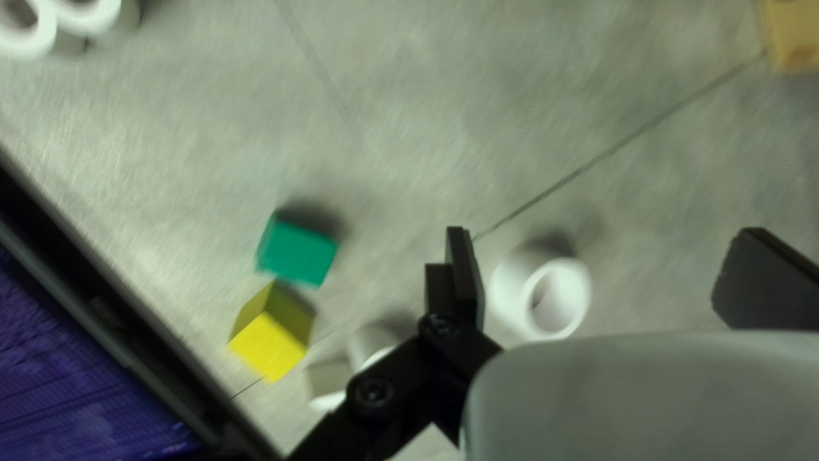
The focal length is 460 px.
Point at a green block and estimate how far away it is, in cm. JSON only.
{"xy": [297, 252], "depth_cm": 27.2}
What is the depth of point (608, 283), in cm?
39.8
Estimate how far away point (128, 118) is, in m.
0.257
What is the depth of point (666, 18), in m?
0.355
